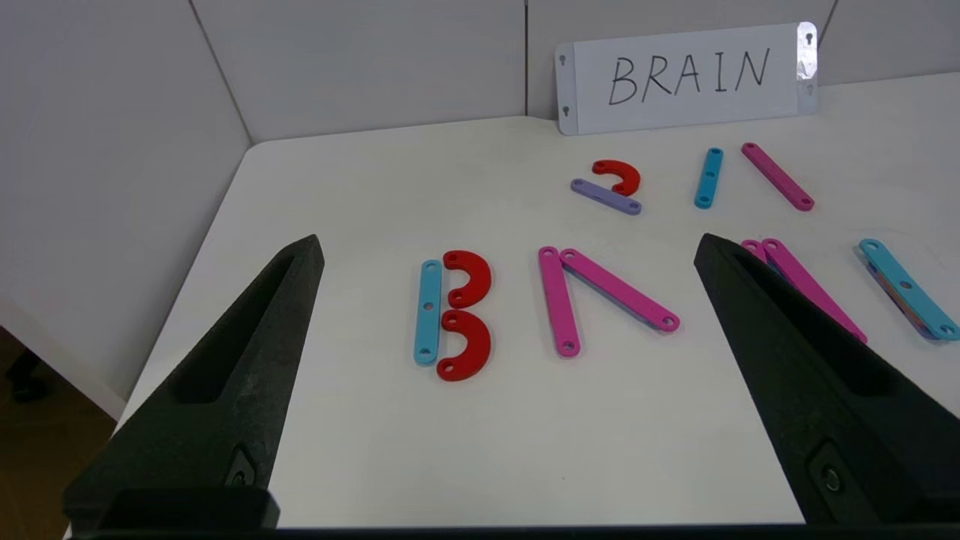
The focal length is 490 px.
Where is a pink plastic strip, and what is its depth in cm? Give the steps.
Pixel: (645, 308)
Edges: (561, 253), (677, 328)
Apparent size = sqrt((677 - 561)**2 + (328 - 253)**2) = 138 px
Actual size ~ 12.7 cm
Distance = focal length * actual size / apparent size = 490 * 12.7 / 138 = 45.1 cm
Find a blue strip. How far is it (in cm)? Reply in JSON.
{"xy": [428, 308], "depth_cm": 44.0}
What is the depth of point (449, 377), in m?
0.390
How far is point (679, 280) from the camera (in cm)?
44.6
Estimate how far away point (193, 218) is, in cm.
55.2
